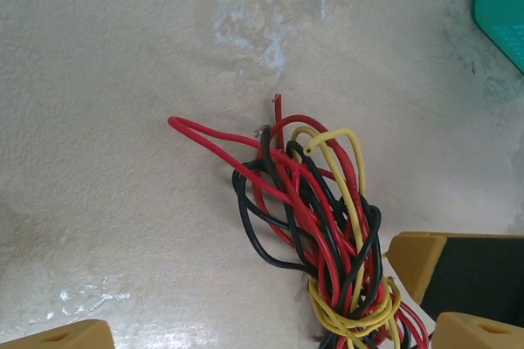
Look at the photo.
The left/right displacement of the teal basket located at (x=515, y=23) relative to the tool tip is 189 mm right.
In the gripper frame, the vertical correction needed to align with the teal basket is 85 mm up.
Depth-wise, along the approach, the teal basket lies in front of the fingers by 227 mm.
